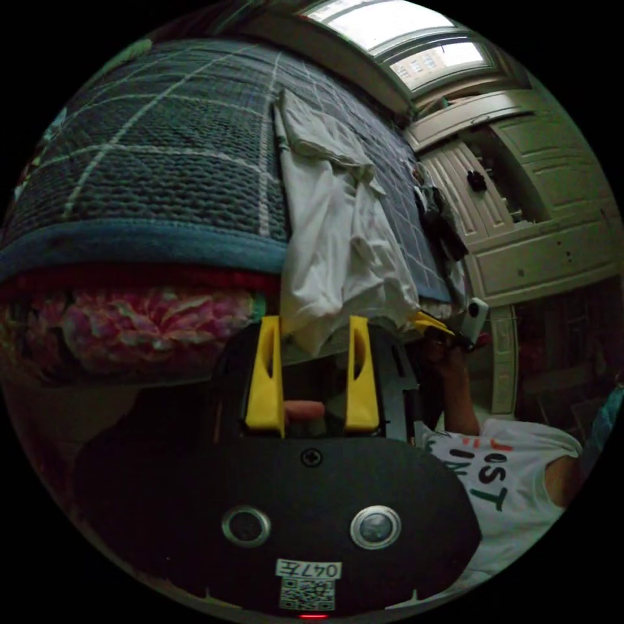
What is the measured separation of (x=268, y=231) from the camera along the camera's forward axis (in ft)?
0.54

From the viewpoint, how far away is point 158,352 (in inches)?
3.98

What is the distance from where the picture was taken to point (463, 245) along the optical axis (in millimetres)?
681

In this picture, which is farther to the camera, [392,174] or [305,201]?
[392,174]

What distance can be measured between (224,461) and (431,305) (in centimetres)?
65.6

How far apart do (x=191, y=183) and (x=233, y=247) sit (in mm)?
76

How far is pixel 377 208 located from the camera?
0.33 meters

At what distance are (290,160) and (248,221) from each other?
0.451 feet

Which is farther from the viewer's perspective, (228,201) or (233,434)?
(228,201)

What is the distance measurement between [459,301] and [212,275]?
1.14 meters

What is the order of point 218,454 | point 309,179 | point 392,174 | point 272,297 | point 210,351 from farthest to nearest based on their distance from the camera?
point 392,174 → point 309,179 → point 272,297 → point 210,351 → point 218,454

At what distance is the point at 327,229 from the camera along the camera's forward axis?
8.32 inches

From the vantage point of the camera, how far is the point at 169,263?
104 millimetres

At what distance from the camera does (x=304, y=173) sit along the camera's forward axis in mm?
206

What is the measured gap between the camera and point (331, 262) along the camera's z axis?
20.1 centimetres

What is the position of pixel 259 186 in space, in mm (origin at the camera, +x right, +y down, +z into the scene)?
(-59, -139, 162)

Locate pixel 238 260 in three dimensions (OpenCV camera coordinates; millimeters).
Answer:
(-63, -46, 139)

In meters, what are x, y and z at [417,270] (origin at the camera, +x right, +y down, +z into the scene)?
(0.300, -0.135, 0.471)

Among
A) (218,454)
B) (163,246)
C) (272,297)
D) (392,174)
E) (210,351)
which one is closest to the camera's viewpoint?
(218,454)

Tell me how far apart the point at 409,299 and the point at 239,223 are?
0.32m

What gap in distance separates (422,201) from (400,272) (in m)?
0.67

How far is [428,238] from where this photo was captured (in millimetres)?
681

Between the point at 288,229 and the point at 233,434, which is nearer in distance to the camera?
the point at 233,434
